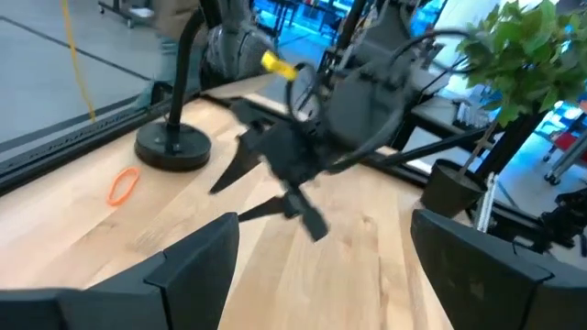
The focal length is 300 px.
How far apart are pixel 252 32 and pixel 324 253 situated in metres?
0.328

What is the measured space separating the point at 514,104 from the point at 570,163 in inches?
172.02

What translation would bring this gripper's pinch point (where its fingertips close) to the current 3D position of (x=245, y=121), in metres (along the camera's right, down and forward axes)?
(-0.067, -0.071, 0.225)

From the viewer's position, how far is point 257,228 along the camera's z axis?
45.0cm

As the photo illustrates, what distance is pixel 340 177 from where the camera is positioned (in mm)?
660

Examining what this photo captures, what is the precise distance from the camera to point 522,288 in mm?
61

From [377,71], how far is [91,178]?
415 mm

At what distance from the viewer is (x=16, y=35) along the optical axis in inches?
102.90

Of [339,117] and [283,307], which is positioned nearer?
[339,117]

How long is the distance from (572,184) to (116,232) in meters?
5.039

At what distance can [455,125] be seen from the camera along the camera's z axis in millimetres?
1109

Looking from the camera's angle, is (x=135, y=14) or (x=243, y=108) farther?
(x=135, y=14)

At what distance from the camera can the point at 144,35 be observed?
3.751 meters

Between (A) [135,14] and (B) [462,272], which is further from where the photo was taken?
(A) [135,14]

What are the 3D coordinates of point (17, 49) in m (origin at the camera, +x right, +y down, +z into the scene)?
(-2.279, -0.968, 2.415)

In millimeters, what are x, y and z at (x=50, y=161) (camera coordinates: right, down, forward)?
(-339, -8, 406)

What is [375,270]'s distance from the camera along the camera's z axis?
45.6cm

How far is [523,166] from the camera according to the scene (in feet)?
13.220

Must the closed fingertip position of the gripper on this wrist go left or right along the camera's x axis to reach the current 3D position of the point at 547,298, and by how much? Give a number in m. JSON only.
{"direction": "right", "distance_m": 0.037}

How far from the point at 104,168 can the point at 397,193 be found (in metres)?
0.577

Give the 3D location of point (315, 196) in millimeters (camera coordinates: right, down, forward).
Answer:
(38, 55, 568)

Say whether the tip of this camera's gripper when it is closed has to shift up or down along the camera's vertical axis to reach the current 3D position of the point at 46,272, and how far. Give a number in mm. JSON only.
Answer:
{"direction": "down", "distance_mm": 89}

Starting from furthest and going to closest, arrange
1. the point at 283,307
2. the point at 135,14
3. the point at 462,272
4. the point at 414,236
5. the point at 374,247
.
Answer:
1. the point at 135,14
2. the point at 374,247
3. the point at 283,307
4. the point at 414,236
5. the point at 462,272

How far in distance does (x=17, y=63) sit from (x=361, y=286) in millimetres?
3019

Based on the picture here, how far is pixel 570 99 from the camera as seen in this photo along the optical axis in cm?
46.6

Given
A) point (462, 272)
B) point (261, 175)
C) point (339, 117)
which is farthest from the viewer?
point (261, 175)

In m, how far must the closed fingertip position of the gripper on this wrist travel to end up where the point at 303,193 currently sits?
0.221
